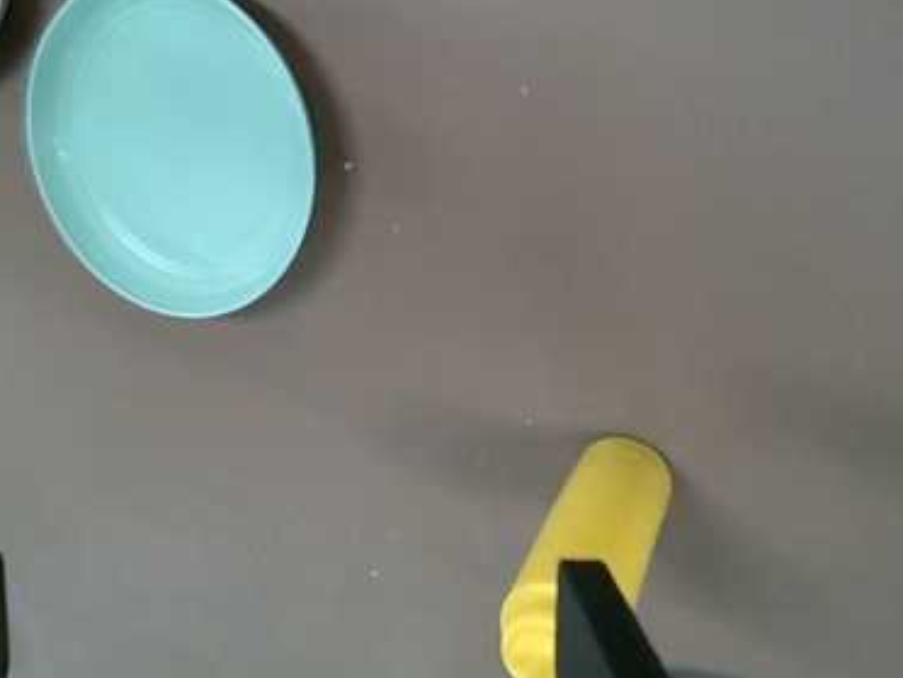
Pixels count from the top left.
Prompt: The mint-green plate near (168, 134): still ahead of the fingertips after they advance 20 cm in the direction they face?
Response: Yes

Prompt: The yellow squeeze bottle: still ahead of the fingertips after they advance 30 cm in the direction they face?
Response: No

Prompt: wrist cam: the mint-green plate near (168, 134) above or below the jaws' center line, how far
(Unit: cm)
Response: Up 7.4 cm

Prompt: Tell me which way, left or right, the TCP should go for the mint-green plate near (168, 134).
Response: Left

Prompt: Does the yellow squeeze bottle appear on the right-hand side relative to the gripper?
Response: Yes

